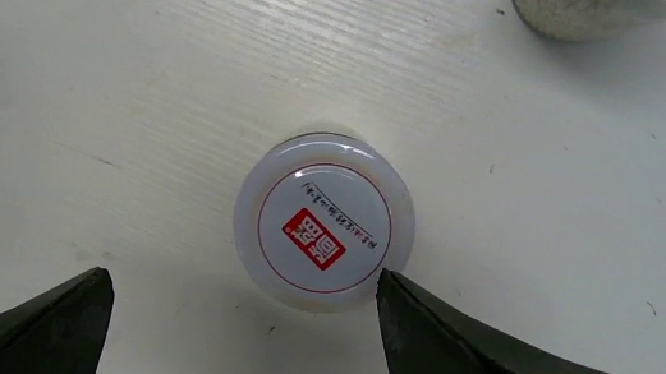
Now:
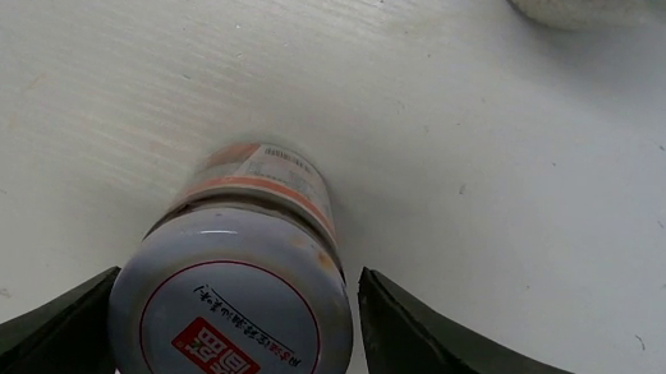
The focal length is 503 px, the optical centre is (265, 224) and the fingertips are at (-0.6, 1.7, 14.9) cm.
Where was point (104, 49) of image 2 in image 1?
[211, 55]
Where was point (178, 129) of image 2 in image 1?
[263, 118]
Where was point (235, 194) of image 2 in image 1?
[328, 132]
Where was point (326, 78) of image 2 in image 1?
[382, 79]
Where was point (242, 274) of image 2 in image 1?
[338, 174]
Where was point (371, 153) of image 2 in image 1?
[417, 138]
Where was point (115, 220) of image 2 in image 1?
[204, 191]
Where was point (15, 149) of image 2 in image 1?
[132, 133]
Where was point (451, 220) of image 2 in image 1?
[482, 193]
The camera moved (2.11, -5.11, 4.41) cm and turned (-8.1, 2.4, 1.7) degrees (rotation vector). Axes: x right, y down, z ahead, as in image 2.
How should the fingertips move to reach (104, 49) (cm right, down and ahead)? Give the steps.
Same point in image 1: (211, 55)
Lens distortion: small
Corrected for the turn = (211, 55) rotated by (8.1, -2.4, -1.7) degrees = (179, -28)
Disparity in y = -28 - 49 = -77 px
Pixels from centre = -28 - 224 = -252 px
Depth = (focal length * move down - pixels from centre * move ahead) / disparity = (503 * (-5.11) - (-252) * 4.41) / (-77) = (-2570.33 - (-1111.32)) / (-77) = -1459.01 / (-77) = 18.9 cm
Right of the camera = (x - centre x) * depth / focal length = (104 - 265) * 18.9 / 503 = -6.0 cm
Down from the camera = (y - centre y) * depth / focal length = (49 - 224) * 18.9 / 503 = -6.6 cm
From the fingertips = (right, down, depth) - fingertips = (-6.0, -6.6, 18.9) - (-0.6, 1.7, 14.9) = (-5.4, -8.3, 4.0) cm
Between the fingers? no
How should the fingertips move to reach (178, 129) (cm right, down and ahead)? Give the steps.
Same point in image 1: (263, 118)
Lens distortion: small
Corrected for the turn = (263, 118) rotated by (8.1, -2.4, -1.7) degrees = (237, 41)
Disparity in y = 41 - 129 = -88 px
Pixels from centre = 41 - 224 = -183 px
Depth = (focal length * move down - pixels from centre * move ahead) / disparity = (503 * (-5.11) - (-183) * 4.41) / (-88) = (-2570.33 - (-807.03)) / (-88) = -1763.3 / (-88) = 20.0 cm
Right of the camera = (x - centre x) * depth / focal length = (178 - 265) * 20.0 / 503 = -3.5 cm
Down from the camera = (y - centre y) * depth / focal length = (129 - 224) * 20.0 / 503 = -3.8 cm
From the fingertips = (right, down, depth) - fingertips = (-3.5, -3.8, 20.0) - (-0.6, 1.7, 14.9) = (-2.9, -5.5, 5.1) cm
Between the fingers? no
